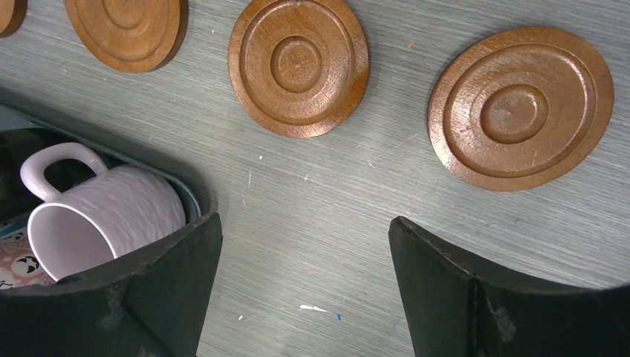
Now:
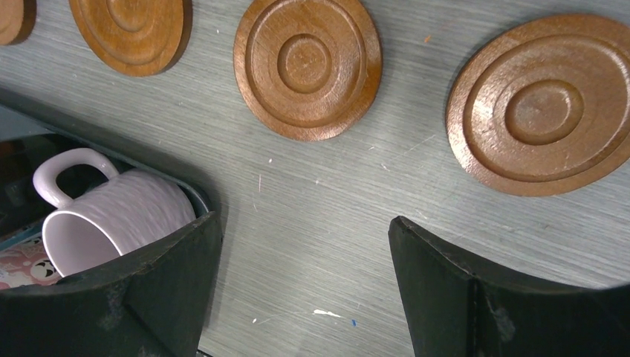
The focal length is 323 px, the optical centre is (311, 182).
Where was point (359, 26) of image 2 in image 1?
[349, 30]
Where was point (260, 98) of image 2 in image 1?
[253, 96]
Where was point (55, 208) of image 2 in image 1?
[42, 201]
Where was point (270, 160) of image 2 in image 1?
[260, 156]
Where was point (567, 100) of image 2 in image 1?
[534, 103]
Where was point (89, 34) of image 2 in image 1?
[83, 30]
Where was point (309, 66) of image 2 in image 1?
[300, 67]
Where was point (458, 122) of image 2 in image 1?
[438, 121]
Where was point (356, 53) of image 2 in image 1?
[346, 56]
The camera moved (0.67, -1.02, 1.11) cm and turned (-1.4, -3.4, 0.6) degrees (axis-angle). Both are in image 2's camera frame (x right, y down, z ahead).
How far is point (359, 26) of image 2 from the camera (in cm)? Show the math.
Same point in image 1: (349, 30)
Lens distortion: small
With the camera's turn undone = (349, 30) rotated by (1.4, 3.4, -0.6) degrees = (367, 18)
Parallax in x = 367 - 359 = 8 px, too small to triangulate
Depth by eye ≈ 20.6 cm
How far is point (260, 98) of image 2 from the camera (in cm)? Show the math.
Same point in image 1: (253, 96)
Lens distortion: small
With the camera's turn undone = (253, 96) rotated by (1.4, 3.4, -0.6) degrees = (271, 89)
Parallax in x = 271 - 260 = 11 px
Pixels from centre = 271 - 311 = -40 px
Depth = (focal length * move right - pixels from centre * move ahead) / parallax = (323 * 0.67 - (-40) * 1.11) / 11 = (216.41 - (-44.4)) / 11 = 260.81 / 11 = 23.7 cm
